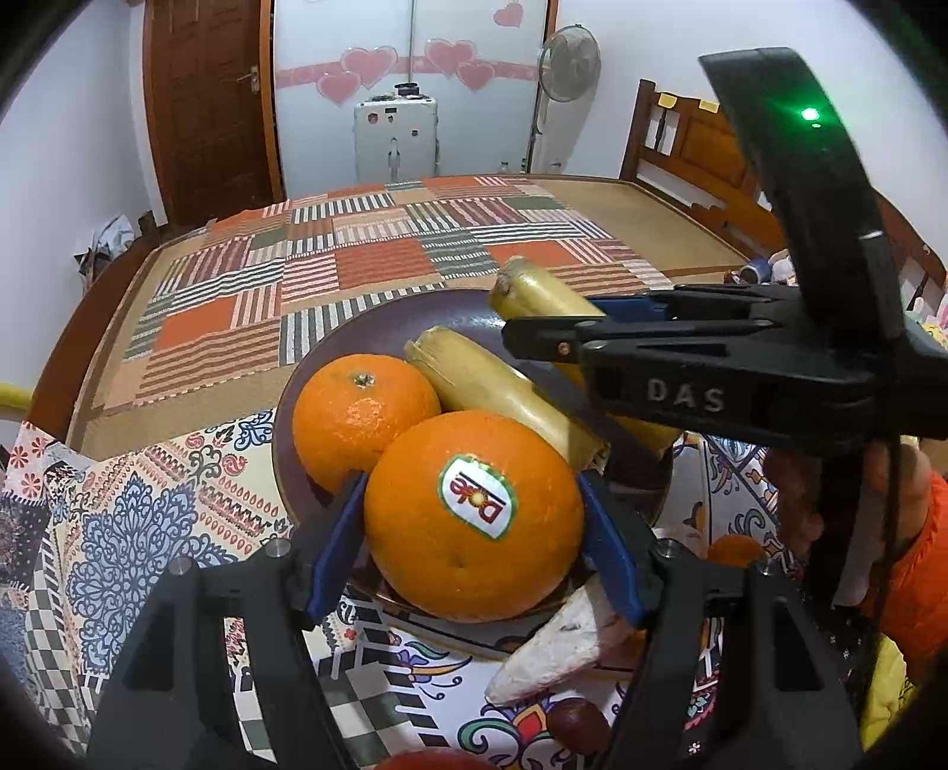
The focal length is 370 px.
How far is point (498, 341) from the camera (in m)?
0.227
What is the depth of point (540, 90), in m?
1.402
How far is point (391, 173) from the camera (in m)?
1.426
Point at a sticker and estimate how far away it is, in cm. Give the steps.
Pixel: (475, 493)
Edge pixels: (442, 471), (513, 516)
Size in the image = √((513 − 442)² + (516 − 471)²) = 84 px
Actual size ≈ 2.1 cm
Depth = focal length × actual size ÷ size in the image = 370 × 2.1 ÷ 84 = 9.2 cm
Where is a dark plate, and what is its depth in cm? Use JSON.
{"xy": [383, 330], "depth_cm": 21.8}
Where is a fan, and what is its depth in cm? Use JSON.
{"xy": [561, 84], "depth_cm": 121.7}
